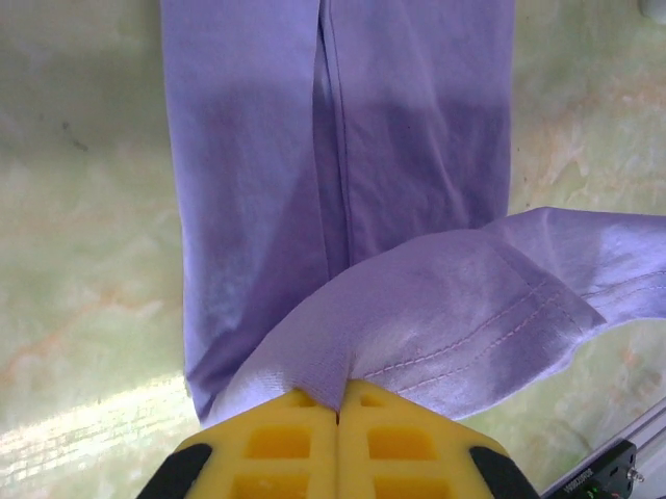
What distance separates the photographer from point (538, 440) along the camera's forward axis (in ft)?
1.160

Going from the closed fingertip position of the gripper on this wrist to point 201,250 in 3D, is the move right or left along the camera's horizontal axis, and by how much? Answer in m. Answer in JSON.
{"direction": "left", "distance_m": 0.060}

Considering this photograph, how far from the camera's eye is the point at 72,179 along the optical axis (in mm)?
153

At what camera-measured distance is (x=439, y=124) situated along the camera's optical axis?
23.4cm

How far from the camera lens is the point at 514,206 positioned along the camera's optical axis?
285 mm

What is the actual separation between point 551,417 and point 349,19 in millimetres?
358

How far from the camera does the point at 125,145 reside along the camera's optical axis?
6.30 inches

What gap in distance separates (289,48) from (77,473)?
0.679ft

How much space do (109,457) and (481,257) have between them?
17.6cm

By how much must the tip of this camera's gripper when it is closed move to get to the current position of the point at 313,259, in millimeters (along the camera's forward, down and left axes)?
(113, -25, 11)

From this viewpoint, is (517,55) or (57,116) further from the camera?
(517,55)

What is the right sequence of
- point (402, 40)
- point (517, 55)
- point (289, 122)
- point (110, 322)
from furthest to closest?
point (517, 55), point (402, 40), point (289, 122), point (110, 322)

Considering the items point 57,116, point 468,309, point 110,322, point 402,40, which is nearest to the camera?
point 468,309

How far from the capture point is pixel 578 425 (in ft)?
1.267

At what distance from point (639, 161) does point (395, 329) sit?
14.85 inches

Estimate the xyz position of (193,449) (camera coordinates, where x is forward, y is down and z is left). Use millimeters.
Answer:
(62, 31, 21)

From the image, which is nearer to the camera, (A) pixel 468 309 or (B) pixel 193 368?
(A) pixel 468 309

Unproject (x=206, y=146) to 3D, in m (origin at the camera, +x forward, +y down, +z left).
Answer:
(0.175, -0.044, 0.054)

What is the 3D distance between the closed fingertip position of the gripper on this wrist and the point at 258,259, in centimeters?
11.0

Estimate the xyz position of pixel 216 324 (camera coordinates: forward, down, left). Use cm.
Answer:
(19.1, 3.5, 5.4)

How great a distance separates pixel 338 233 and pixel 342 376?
0.133 metres

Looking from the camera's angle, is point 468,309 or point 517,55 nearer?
point 468,309

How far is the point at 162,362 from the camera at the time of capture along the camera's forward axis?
18.1cm

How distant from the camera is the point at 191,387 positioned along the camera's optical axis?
0.188 metres

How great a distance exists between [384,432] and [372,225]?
15.9 cm

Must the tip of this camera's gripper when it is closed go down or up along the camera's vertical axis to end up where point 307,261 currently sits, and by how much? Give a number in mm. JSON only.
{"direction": "up", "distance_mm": 24}

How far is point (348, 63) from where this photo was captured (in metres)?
0.202
